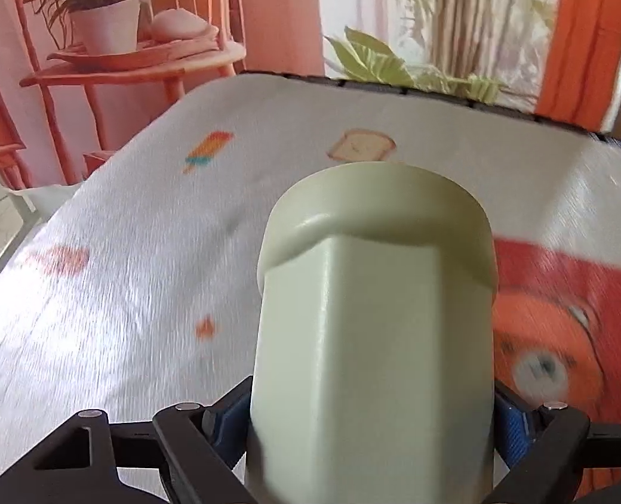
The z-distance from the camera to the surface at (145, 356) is 20.3 cm.
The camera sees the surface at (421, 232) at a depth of 10.9 cm.
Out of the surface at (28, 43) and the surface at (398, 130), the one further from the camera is the surface at (28, 43).
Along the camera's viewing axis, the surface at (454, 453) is 9.0 cm out.
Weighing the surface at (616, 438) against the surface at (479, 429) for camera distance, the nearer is the surface at (616, 438).
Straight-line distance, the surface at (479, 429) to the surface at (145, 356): 16.0 cm.
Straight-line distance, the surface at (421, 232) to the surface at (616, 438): 6.9 cm.
